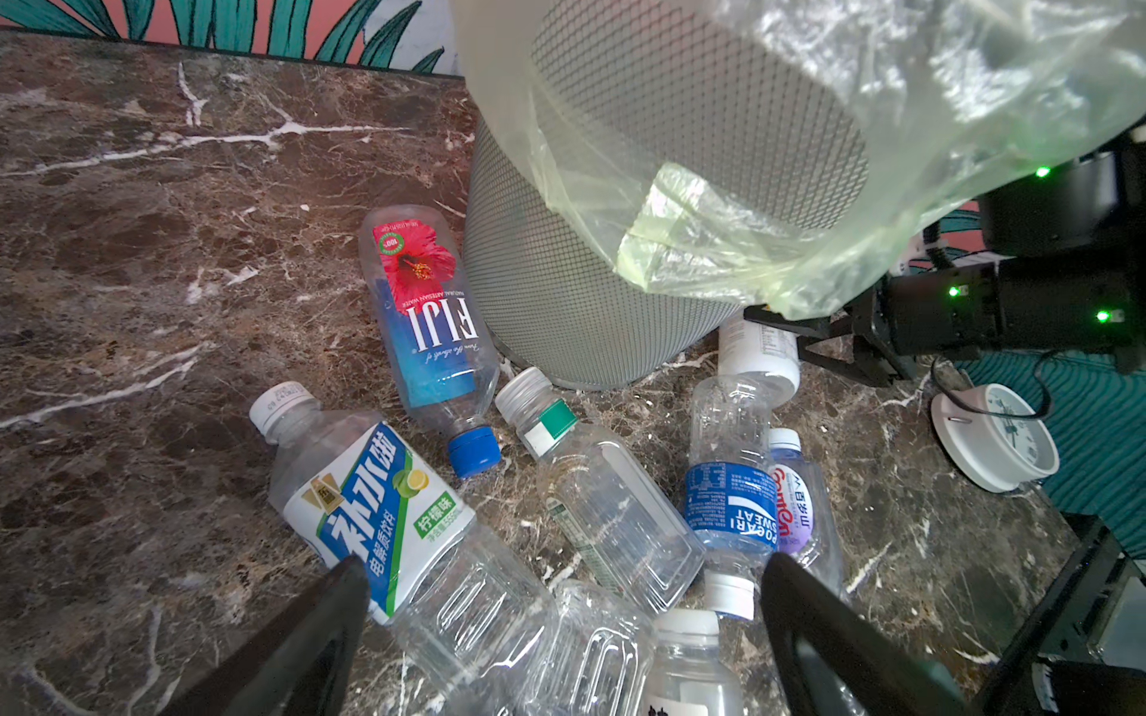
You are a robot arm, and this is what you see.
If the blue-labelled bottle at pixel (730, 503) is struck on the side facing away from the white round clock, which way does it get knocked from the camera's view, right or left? right
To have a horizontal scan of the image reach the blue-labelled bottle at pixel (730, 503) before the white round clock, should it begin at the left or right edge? left
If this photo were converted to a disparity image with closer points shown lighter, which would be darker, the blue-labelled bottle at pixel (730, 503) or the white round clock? the white round clock
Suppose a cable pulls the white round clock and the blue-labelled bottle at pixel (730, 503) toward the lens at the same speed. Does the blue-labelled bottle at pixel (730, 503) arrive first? yes
